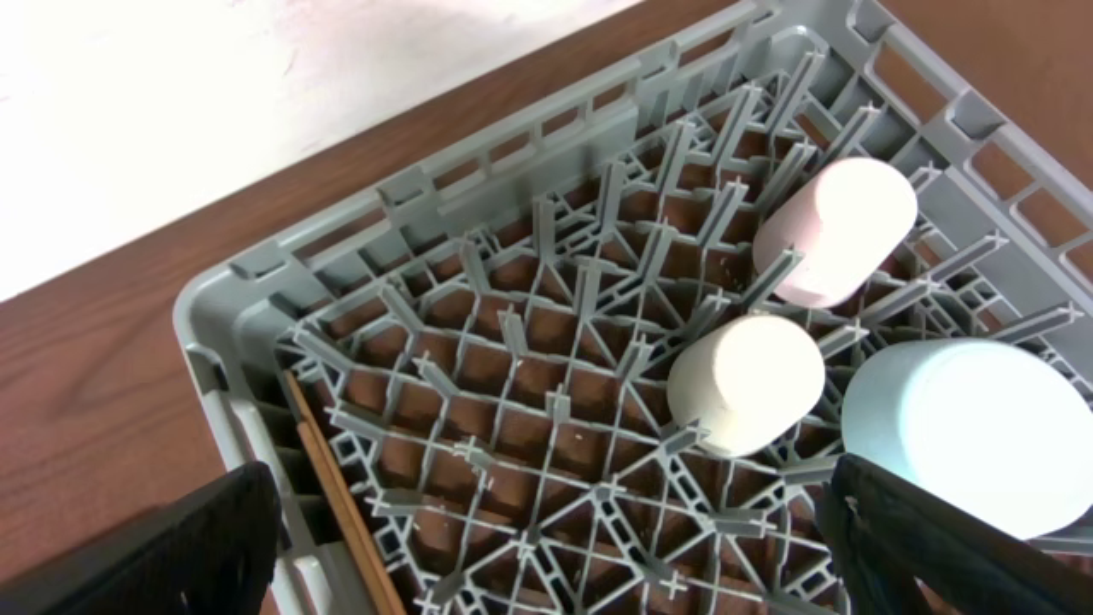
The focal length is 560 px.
Q: Reading the picture as a north-up map, is the white cup at (745, 378) further south than the pink cup at (844, 221)? Answer in JSON.
A: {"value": "yes"}
Q: Which is safer from a crop that removes the bottom part of the photo, the pink cup at (844, 221) or the white cup at (745, 378)? Answer in JSON.
A: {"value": "the pink cup"}
